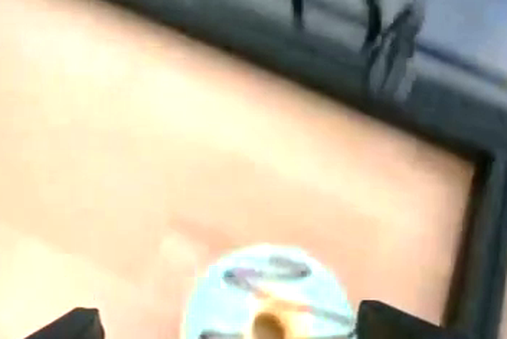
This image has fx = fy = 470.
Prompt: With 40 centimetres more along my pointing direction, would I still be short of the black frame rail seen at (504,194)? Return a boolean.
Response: false

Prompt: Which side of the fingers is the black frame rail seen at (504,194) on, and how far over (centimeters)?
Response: 16.8 centimetres right

